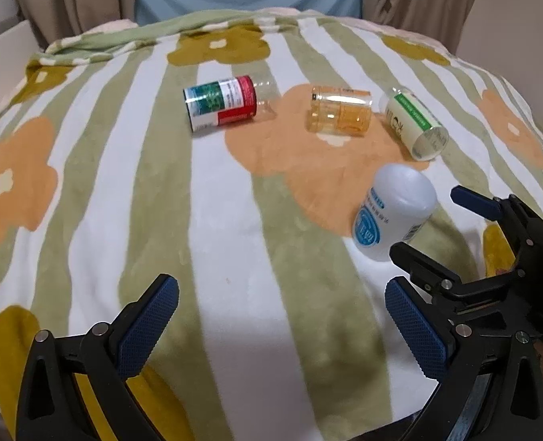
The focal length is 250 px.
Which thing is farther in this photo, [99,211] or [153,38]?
[153,38]

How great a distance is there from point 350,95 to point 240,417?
35.6 centimetres

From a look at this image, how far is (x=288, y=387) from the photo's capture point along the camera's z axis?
0.15 metres

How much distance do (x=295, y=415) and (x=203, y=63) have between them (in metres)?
0.56

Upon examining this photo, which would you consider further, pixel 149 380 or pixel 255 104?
pixel 255 104

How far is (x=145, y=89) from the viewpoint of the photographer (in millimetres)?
363

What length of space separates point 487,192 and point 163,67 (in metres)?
0.63

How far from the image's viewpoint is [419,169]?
0.28 m

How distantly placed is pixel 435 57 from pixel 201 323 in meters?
0.82

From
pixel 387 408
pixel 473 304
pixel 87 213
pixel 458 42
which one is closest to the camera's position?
pixel 473 304

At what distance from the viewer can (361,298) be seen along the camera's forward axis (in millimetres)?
192

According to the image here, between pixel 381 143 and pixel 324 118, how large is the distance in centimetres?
8.4

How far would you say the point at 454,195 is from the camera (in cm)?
18.6

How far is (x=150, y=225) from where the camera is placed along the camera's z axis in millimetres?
223

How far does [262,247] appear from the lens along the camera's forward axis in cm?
21.5

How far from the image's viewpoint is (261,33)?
493 millimetres

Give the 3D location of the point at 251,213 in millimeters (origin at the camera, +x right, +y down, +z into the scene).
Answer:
(-19, -6, 233)

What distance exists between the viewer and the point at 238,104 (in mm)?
281

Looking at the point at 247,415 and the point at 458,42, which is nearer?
the point at 247,415

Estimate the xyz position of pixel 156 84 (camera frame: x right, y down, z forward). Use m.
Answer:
(-0.217, -0.248, 0.372)

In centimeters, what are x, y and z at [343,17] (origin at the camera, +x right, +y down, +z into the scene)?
(28.6, -82.1, 71.9)

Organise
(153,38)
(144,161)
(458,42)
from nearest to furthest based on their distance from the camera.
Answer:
(144,161) < (153,38) < (458,42)

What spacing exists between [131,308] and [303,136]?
0.28 meters
